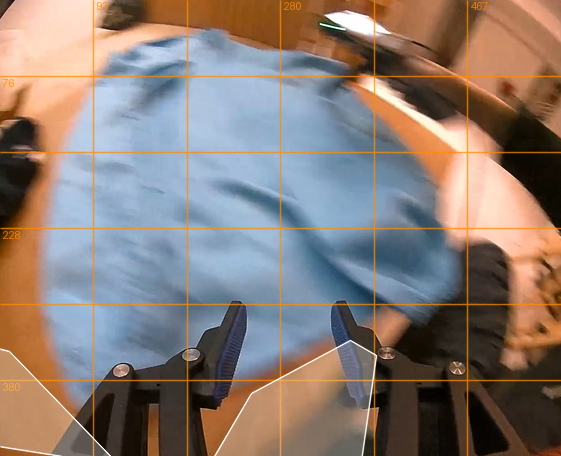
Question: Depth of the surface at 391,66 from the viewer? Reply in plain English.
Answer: 217 mm from the camera.

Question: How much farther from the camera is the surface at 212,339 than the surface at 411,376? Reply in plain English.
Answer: The surface at 212,339 sits 28 mm further back.

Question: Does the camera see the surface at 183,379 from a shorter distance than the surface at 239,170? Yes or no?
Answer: Yes.

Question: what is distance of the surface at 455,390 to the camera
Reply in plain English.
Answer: Maybe 49 mm.

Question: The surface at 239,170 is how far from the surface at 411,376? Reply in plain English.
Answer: Roughly 234 mm in a straight line.

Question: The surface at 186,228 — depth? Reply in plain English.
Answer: Somewhere near 216 mm.

